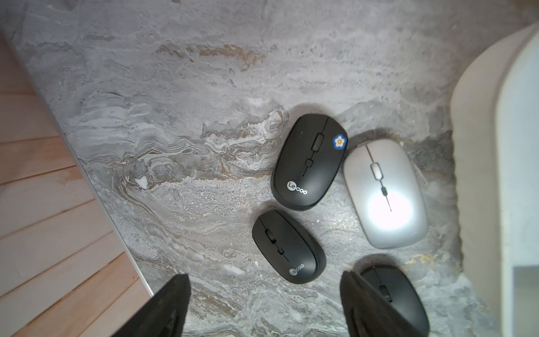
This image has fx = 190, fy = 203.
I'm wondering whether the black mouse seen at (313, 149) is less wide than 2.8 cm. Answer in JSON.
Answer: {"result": false}
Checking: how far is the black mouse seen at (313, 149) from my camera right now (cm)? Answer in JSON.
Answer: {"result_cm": 17.8}
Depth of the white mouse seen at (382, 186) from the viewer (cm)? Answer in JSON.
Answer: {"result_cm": 17.4}
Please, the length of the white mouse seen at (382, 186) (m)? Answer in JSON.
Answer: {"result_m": 0.107}
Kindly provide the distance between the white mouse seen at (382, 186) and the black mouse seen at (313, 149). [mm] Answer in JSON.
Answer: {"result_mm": 71}
